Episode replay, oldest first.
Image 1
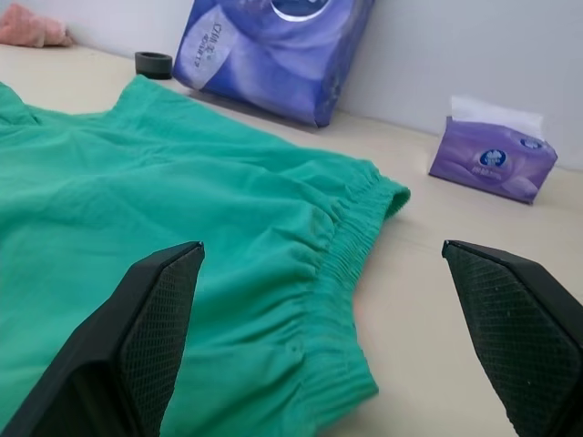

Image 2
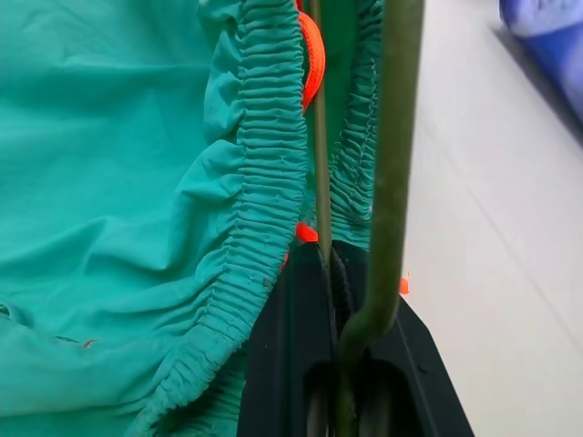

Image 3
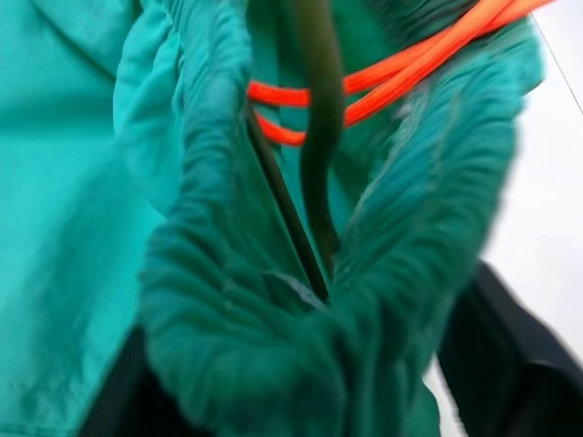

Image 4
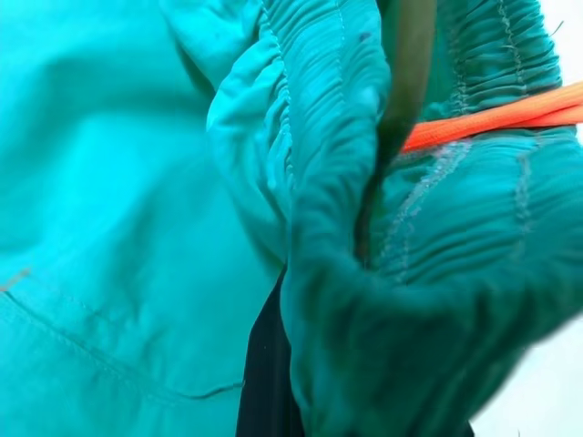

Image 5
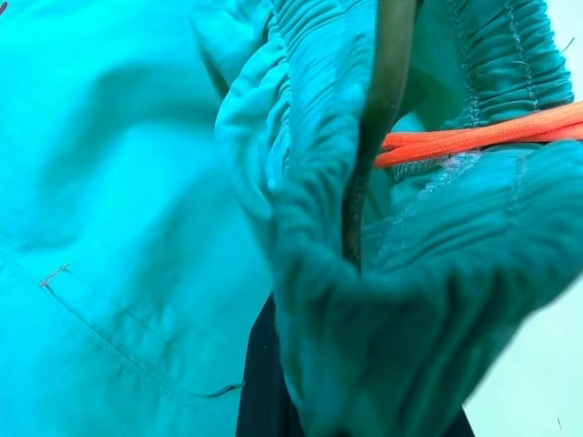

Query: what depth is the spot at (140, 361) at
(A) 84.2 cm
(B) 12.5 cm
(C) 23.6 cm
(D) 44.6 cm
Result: (B) 12.5 cm
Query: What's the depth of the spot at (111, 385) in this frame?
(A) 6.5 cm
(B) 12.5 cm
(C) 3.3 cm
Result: (B) 12.5 cm
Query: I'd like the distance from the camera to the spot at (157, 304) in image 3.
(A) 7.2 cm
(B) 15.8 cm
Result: (A) 7.2 cm
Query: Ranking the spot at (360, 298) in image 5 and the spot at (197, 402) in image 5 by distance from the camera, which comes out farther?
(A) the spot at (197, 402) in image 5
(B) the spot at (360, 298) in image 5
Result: (A) the spot at (197, 402) in image 5
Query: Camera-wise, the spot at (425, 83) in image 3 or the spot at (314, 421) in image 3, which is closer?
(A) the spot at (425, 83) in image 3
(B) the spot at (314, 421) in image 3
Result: (B) the spot at (314, 421) in image 3
